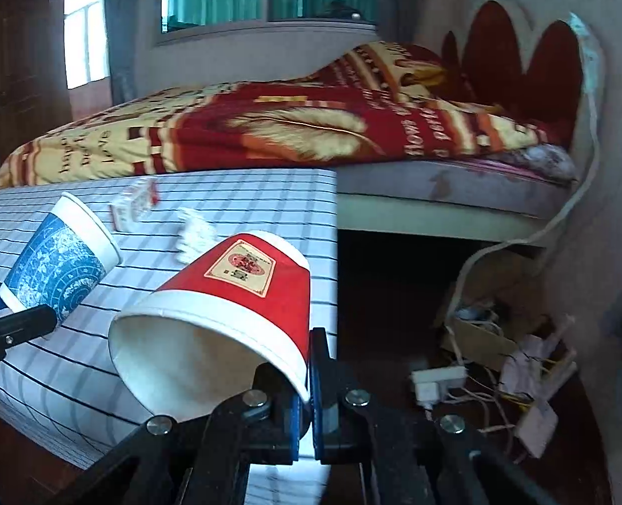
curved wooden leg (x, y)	Not in the image.
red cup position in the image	(x=218, y=318)
